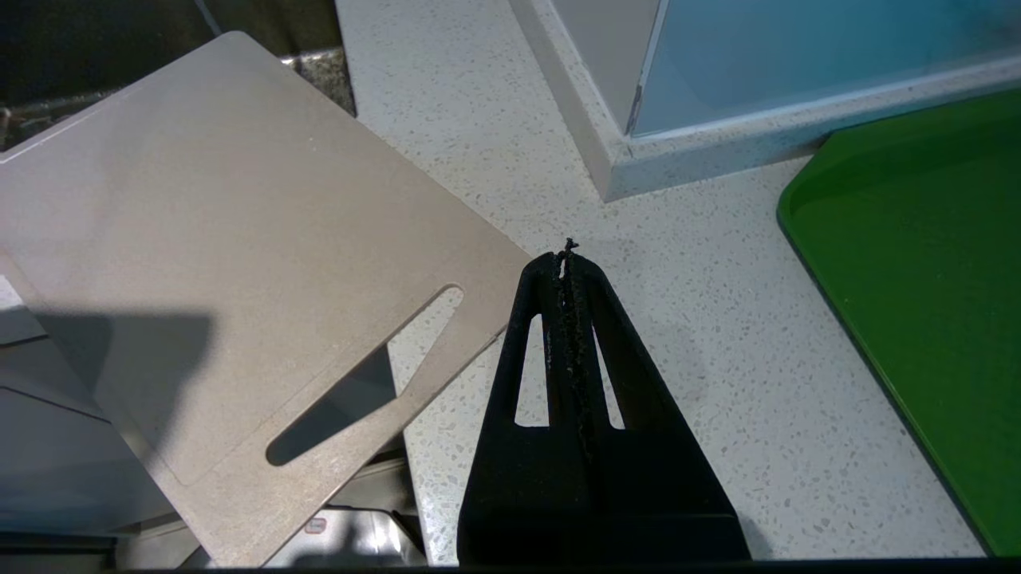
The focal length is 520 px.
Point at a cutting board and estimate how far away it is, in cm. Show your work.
Position in the image: (232, 241)
Edges: (93, 396), (368, 130)
Span in the image = √((368 - 93)² + (396 - 130)²) = 383 px
Real span ≈ 24.9 cm
Depth = focal length · real span / span in the image = 520 · 24.9 / 383 = 33.8 cm
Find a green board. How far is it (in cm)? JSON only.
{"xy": [902, 200], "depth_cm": 37.0}
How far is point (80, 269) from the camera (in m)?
0.341
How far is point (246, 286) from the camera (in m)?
0.335
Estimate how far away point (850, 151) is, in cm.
35.9
